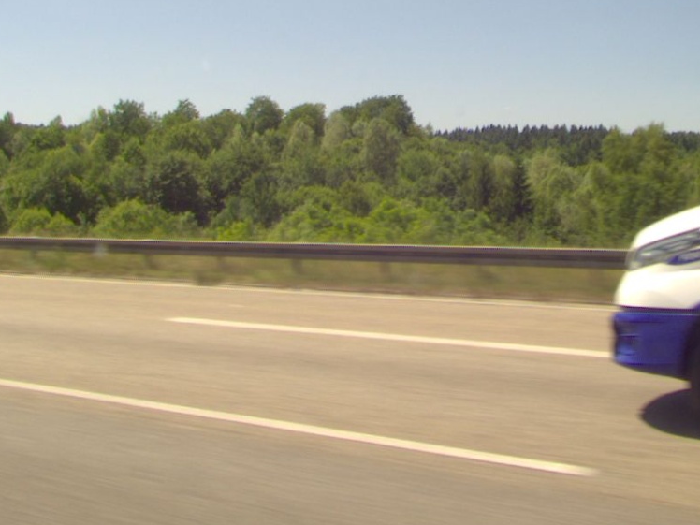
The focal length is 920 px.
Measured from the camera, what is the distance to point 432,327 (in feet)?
37.3

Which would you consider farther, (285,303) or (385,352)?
(285,303)

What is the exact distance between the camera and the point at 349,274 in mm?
16933

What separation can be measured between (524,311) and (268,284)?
19.7 feet

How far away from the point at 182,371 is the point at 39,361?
160 cm

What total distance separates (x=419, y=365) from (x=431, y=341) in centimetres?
162

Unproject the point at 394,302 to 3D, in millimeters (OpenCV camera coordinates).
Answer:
(702, 587, 14336)

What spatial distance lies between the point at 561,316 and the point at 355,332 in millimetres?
3144

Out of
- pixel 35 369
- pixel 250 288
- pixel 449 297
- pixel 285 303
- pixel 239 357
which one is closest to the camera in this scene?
pixel 35 369

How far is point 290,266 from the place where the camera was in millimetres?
18070

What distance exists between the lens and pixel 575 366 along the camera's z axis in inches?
336

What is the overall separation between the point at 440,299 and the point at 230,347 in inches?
221

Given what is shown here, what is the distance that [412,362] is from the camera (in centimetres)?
878

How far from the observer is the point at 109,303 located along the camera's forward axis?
1438cm

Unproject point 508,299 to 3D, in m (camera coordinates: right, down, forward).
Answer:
(2.53, 0.57, 14.65)

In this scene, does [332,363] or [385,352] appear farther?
[385,352]

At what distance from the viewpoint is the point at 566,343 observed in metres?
9.82

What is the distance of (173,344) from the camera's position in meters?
10.1

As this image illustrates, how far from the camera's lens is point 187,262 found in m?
19.8

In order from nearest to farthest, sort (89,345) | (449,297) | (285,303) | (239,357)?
(239,357) → (89,345) → (285,303) → (449,297)

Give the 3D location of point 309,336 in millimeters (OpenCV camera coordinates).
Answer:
(-454, 797, 10564)

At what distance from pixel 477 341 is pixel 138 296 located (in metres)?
7.26

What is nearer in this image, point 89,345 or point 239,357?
point 239,357
